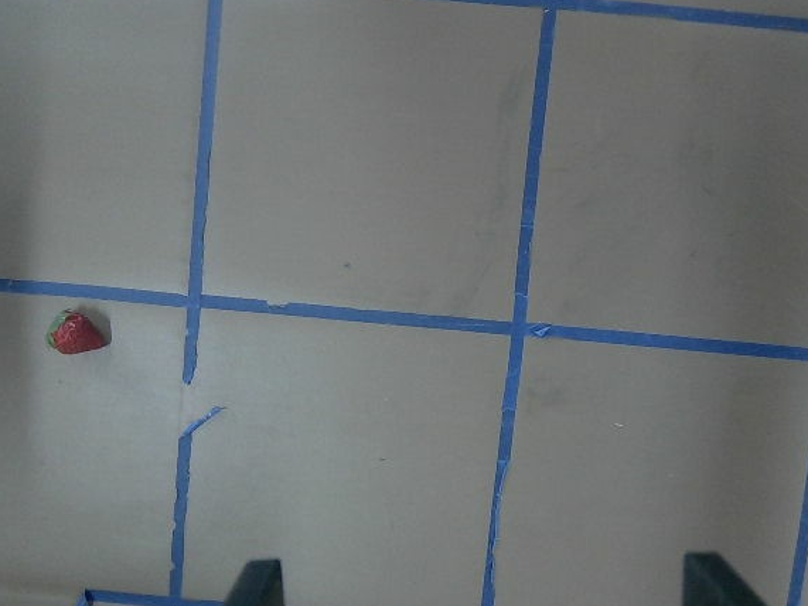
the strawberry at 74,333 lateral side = left
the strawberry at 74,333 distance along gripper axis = 0.31 m
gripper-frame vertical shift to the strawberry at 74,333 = up: 0.03 m
